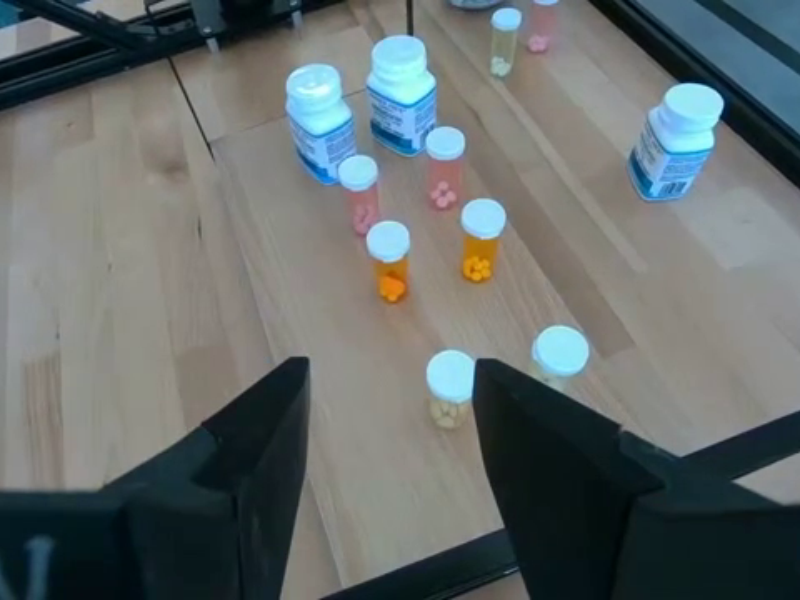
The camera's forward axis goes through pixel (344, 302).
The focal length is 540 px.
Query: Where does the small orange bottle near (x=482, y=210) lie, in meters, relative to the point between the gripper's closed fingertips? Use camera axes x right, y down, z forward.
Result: (0.077, -0.072, 0.225)
